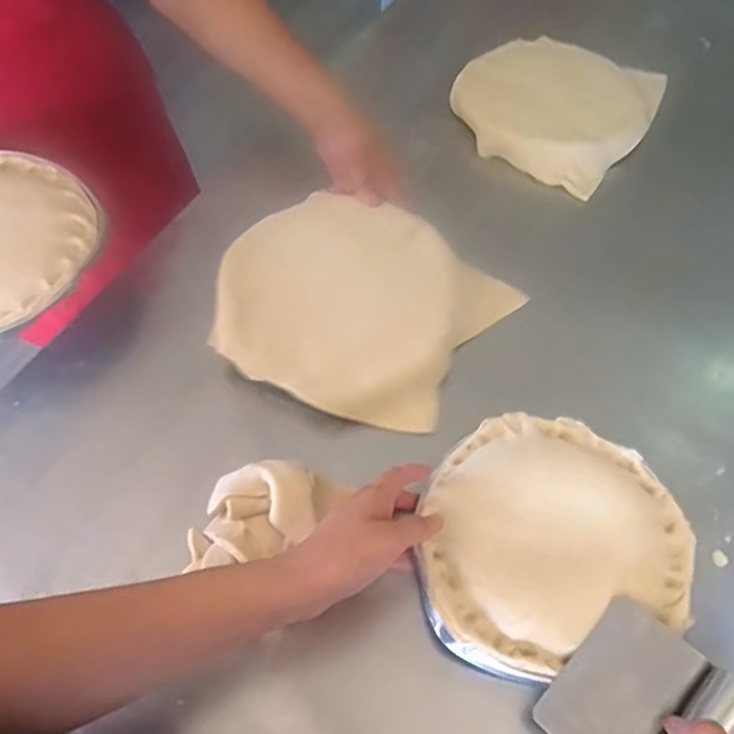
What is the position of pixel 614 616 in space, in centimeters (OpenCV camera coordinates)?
(16.0, 16.2, 41.4)

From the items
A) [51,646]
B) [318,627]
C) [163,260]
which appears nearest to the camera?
[51,646]

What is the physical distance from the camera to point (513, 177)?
0.713 meters

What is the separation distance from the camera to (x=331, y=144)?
630 mm

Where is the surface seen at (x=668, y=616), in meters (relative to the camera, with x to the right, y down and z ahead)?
(0.202, 0.167, 0.429)

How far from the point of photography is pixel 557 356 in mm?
588

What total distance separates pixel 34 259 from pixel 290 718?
1.327 feet

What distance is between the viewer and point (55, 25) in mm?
646

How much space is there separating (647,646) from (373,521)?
190 mm

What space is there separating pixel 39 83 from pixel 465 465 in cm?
60.8

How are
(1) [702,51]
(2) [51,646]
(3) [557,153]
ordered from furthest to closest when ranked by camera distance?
(1) [702,51]
(3) [557,153]
(2) [51,646]

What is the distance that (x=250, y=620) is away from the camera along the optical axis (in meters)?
0.350

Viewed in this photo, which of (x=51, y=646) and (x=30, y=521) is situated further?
(x=30, y=521)

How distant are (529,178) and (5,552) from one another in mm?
611

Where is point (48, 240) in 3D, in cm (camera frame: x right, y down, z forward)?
(-26.6, -10.6, 53.5)

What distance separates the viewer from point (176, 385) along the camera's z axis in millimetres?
553

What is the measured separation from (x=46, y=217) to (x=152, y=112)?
1.118 feet

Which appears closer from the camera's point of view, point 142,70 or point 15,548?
point 15,548

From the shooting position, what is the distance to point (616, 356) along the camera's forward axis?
0.589 m

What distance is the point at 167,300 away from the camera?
0.613 m

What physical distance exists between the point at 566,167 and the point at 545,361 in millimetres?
255

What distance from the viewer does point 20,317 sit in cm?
51.5

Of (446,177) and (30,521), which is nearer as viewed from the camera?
(30,521)
